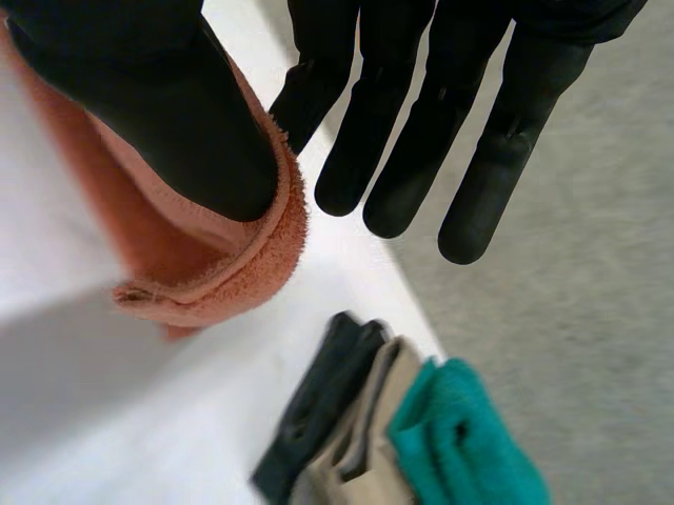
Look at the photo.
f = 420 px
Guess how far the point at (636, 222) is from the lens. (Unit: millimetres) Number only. 582
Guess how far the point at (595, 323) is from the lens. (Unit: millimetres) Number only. 632
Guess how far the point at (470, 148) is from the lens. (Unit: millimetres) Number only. 660
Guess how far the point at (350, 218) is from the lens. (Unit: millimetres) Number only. 691
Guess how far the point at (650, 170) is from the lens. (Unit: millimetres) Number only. 561
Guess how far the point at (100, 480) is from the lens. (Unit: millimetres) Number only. 255
